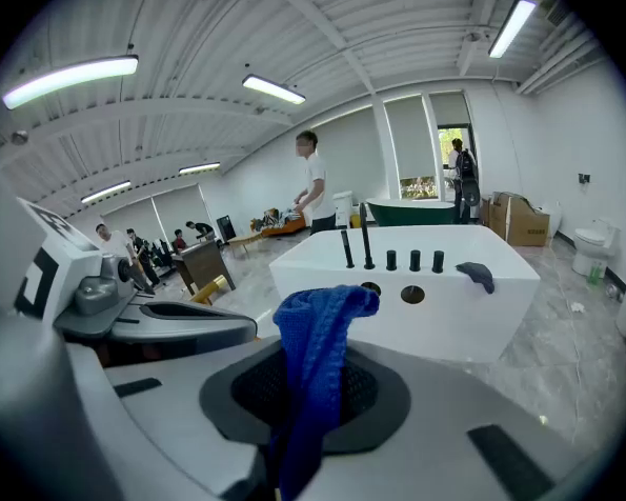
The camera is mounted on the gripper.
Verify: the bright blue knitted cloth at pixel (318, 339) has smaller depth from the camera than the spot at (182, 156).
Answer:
Yes.
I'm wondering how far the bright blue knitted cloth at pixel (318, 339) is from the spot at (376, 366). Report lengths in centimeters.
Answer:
Roughly 3.0 cm.
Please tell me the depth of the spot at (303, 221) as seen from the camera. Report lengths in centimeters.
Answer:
Roughly 429.3 cm.
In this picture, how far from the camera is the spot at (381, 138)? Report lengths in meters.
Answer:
Roughly 2.784 m.
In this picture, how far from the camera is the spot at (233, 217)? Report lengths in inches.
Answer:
Roughly 215.1 in.
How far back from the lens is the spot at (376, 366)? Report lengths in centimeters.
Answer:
Roughly 5.8 cm.
